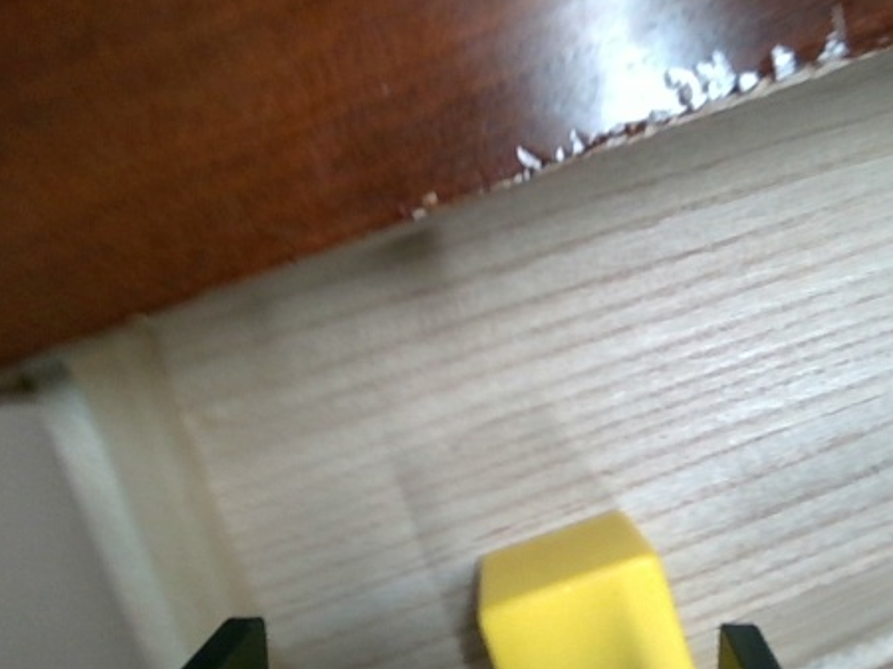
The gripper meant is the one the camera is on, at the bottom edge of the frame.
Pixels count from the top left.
**Question:** Forward gap along the tool axis between gripper tips and the yellow block at 578,618?
A. 3.8 cm
B. 6.7 cm
C. 11.9 cm
**Answer:** A

**Question:** gripper has to go left to reach the yellow block at 578,618?
A. No
B. Yes
**Answer:** A

